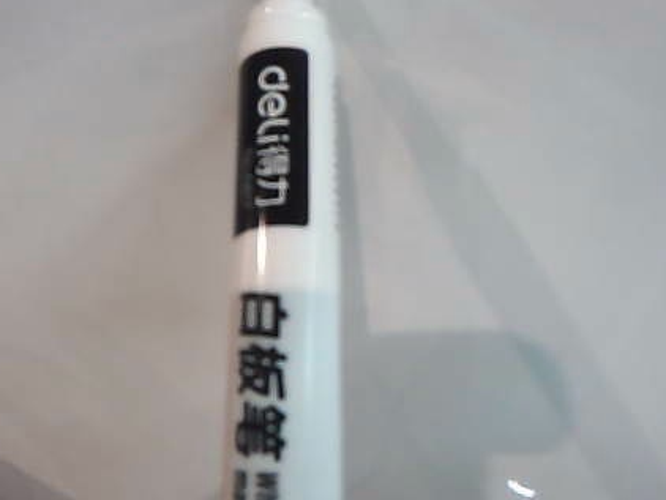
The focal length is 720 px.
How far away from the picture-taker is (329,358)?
9.2 centimetres

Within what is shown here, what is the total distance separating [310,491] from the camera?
8.5 cm

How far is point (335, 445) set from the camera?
0.090 metres

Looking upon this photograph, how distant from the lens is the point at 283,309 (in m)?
0.092

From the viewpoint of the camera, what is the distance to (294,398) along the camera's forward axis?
8.8cm

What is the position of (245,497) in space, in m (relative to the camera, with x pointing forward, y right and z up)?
(0.084, -0.010, -0.029)

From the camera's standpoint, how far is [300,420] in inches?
3.43

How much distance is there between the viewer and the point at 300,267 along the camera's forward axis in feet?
0.310

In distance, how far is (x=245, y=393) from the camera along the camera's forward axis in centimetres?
8.8

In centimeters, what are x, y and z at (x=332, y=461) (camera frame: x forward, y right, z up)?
(8.8, 0.0, -2.6)

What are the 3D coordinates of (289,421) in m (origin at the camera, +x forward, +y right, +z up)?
(0.087, -0.005, -0.021)

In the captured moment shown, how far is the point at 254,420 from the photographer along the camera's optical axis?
8.7cm
